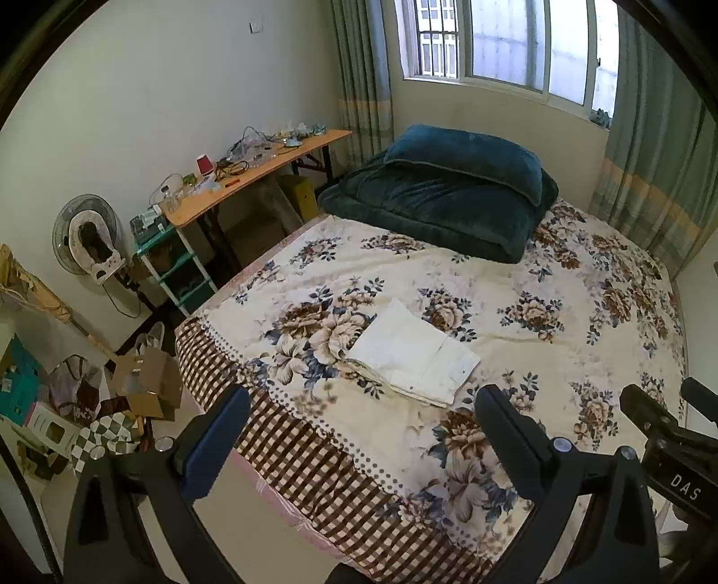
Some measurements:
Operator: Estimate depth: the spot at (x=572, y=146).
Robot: 39.2 inches
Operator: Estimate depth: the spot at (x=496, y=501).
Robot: 17.0 inches
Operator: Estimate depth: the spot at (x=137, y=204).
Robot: 42.7 inches
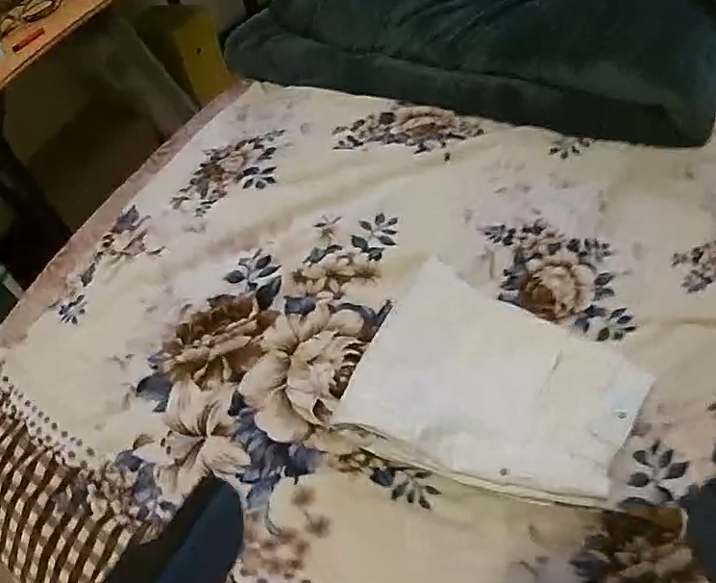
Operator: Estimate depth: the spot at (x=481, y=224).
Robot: 28.9 inches
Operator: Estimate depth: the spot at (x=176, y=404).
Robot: 26.0 inches
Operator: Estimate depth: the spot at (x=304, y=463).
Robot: 23.4 inches
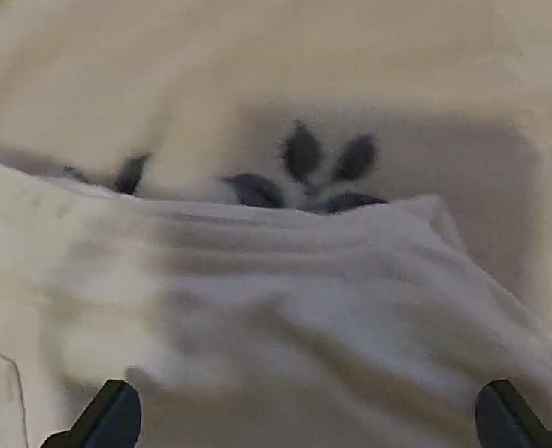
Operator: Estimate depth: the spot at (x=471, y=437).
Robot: 4.9 inches
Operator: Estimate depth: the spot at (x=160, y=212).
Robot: 5.5 inches
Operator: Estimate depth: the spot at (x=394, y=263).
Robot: 5.3 inches
